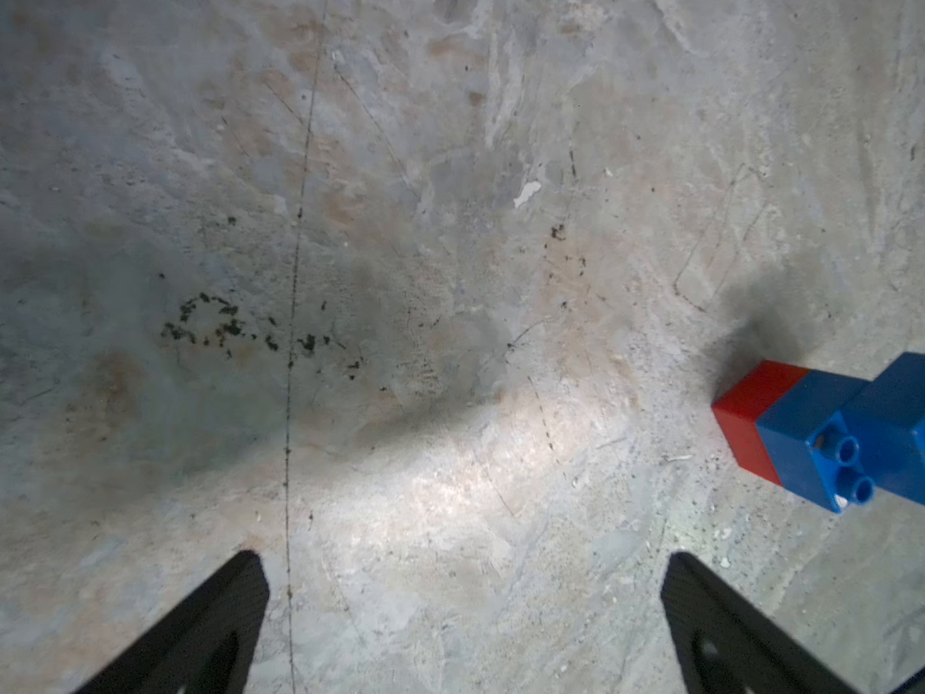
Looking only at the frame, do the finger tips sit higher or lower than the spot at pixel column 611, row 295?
Lower.
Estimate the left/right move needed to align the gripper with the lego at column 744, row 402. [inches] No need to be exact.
Right: 4 inches.
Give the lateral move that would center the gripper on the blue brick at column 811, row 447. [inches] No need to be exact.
Right: 4 inches.
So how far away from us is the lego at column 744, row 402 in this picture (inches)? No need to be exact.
About 6 inches.
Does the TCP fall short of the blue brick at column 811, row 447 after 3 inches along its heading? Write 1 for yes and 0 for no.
0
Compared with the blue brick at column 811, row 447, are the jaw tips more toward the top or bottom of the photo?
Bottom.
